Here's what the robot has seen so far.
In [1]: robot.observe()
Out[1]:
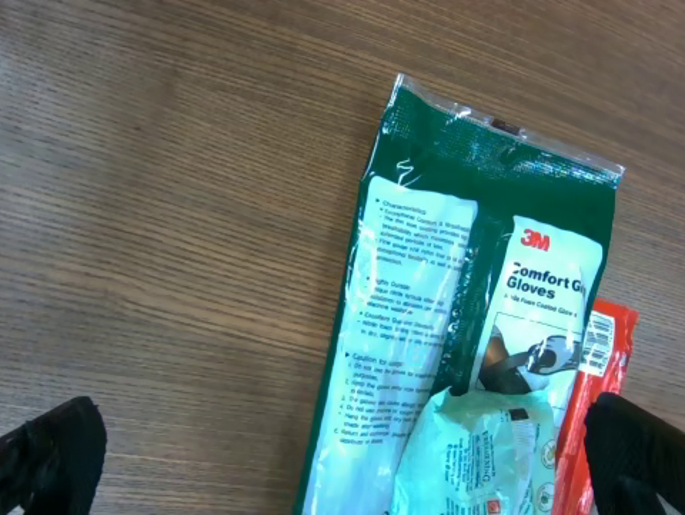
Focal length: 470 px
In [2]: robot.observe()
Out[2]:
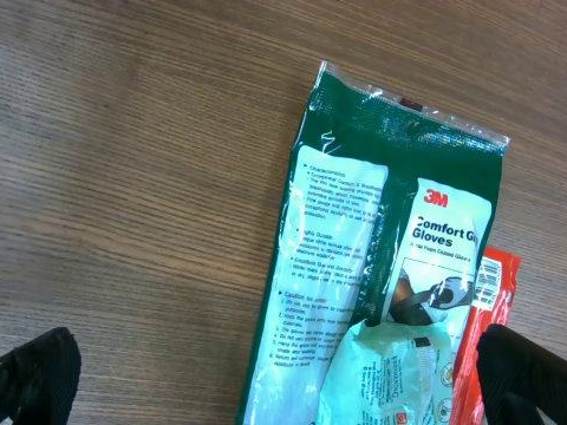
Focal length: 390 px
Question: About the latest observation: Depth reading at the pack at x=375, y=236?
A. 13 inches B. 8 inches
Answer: B.

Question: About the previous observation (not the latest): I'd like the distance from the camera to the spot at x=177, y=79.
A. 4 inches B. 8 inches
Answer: B.

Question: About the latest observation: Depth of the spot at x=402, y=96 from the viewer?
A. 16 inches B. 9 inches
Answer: B.

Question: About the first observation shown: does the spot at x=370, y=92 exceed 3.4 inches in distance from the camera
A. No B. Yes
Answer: B.

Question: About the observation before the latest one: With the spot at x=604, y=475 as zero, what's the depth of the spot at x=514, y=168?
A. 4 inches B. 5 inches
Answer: B.

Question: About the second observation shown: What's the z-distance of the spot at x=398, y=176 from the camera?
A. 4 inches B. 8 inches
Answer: B.

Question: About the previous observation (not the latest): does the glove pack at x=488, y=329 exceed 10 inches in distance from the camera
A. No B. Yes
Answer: A.

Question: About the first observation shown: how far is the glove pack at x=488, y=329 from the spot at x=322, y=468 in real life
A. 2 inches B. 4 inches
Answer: B.

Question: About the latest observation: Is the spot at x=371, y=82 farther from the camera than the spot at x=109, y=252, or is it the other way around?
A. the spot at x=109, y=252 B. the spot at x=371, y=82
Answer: B.

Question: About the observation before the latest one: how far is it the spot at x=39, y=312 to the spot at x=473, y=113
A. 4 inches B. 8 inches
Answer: B.

